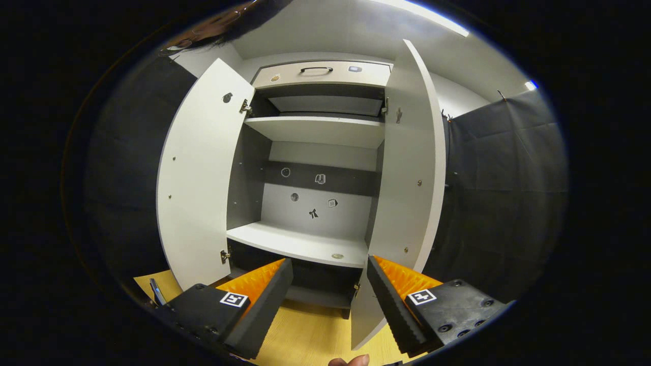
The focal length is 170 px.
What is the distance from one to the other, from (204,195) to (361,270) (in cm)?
53.9

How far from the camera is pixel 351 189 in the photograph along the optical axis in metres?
0.705

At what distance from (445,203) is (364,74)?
1022 millimetres

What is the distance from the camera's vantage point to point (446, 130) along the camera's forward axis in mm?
936

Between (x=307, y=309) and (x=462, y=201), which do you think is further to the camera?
(x=462, y=201)

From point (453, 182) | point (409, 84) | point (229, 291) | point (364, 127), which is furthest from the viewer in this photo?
point (453, 182)

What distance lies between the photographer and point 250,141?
1.864 ft

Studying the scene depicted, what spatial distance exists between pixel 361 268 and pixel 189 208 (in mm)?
538

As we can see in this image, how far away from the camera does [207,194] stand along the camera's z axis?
0.381m

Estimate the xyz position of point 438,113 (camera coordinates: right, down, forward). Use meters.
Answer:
(0.140, -0.105, 0.147)

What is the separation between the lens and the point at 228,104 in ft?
1.217

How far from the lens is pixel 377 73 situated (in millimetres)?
410

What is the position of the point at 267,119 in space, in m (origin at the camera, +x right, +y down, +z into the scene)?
(-0.201, -0.259, 0.483)

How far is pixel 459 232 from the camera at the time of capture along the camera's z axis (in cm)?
72.8

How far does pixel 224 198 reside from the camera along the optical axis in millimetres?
460

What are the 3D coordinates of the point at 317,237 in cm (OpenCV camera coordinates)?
(-3.5, 23.1, 62.5)

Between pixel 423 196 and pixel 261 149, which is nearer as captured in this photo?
pixel 423 196

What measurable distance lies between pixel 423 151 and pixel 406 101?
14.0 centimetres

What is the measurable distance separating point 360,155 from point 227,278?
2.726 feet

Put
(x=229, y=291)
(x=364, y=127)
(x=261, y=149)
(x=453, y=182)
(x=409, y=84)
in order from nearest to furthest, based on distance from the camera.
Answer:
(x=229, y=291) → (x=409, y=84) → (x=364, y=127) → (x=261, y=149) → (x=453, y=182)

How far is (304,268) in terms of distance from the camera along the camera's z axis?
66.5 centimetres

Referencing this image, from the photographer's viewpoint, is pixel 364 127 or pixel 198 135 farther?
pixel 364 127

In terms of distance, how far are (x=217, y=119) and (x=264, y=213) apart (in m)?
0.549
